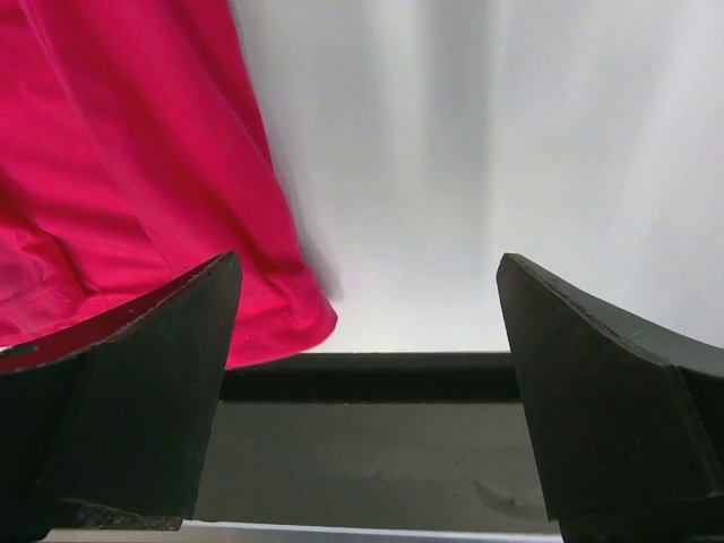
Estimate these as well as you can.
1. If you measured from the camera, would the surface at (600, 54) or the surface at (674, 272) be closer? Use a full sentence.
Looking at the surface at (600, 54) and the surface at (674, 272), what sits nearer the lens is the surface at (600, 54).
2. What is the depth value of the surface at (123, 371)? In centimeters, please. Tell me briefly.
The depth at the surface at (123, 371) is 8.1 centimeters.
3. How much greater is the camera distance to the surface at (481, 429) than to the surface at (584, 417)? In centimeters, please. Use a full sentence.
The depth of the surface at (481, 429) minus the depth of the surface at (584, 417) comes out to 15.2 centimeters.
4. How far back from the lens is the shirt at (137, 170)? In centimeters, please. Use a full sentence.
The z-distance from the camera to the shirt at (137, 170) is 19.2 centimeters.
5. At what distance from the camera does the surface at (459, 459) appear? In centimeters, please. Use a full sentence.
In this image, the depth of the surface at (459, 459) is roughly 24.8 centimeters.
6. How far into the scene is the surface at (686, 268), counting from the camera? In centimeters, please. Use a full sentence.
Along the camera's viewing axis, the surface at (686, 268) is 20.0 centimeters out.
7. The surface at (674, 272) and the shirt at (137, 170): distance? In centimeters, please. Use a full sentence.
Taking depth into account, the surface at (674, 272) and the shirt at (137, 170) are 24.3 centimeters apart.
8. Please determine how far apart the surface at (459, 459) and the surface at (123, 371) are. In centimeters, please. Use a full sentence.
Between the surface at (459, 459) and the surface at (123, 371), the distance is 21.2 centimeters.
